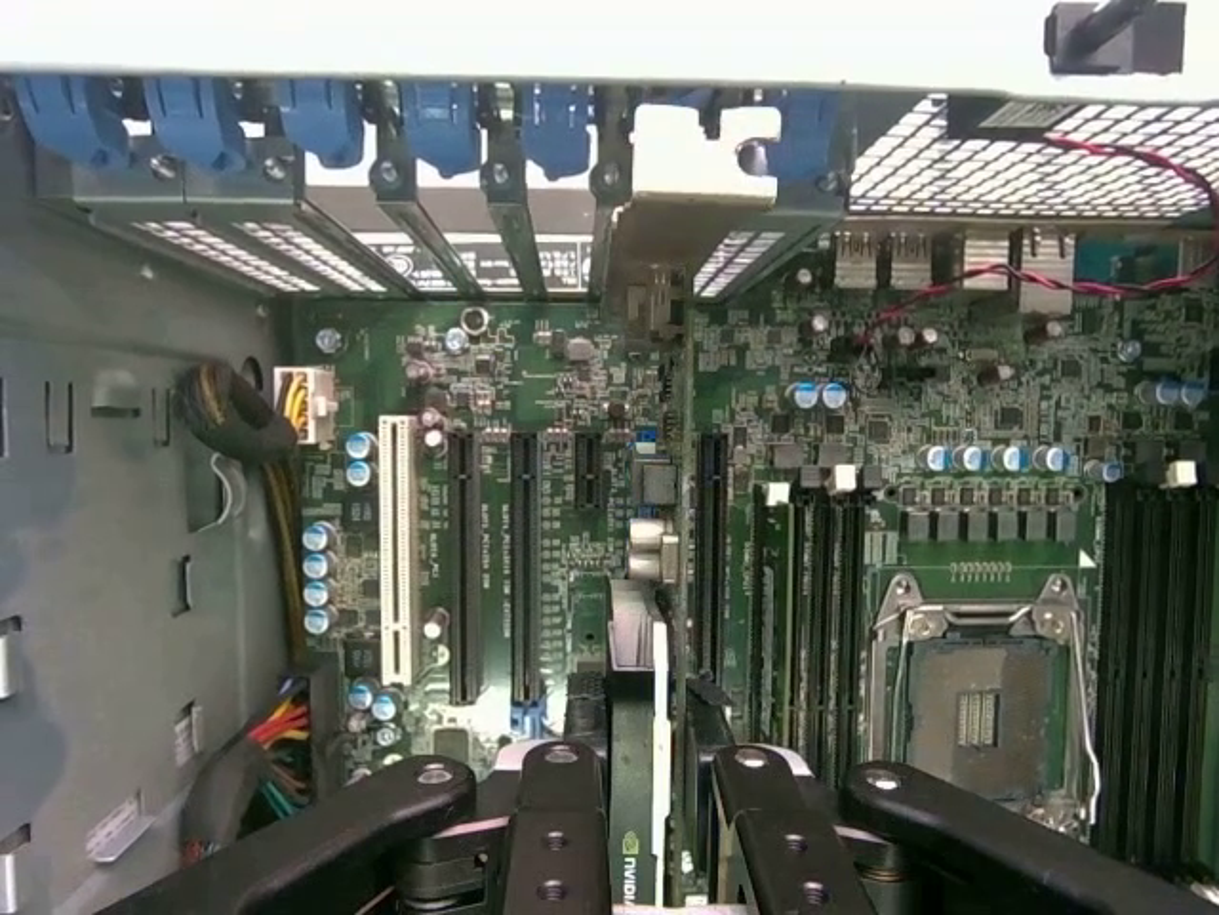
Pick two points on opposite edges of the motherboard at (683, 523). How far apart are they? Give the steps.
True size ≈ 28.6 cm
Edge pixels: (303, 492), (1138, 561)
Apparent size = √((1138 - 303)² + (561 - 492)²) = 838 px
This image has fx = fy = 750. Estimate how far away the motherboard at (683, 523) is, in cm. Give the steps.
Distance from the camera = focal length · true size / apparent size = 750 · 28.6 / 838 = 25.6 cm
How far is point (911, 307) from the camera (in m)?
0.247
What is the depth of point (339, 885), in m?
0.081
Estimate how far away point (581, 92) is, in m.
0.125
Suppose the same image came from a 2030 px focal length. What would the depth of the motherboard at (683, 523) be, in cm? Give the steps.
Distance from the camera = focal length · true size / apparent size = 2030 · 28.6 / 838 = 69.3 cm
